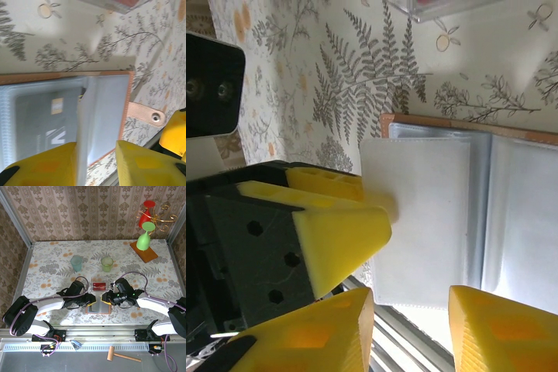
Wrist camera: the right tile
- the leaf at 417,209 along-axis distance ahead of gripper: 2.6 in.
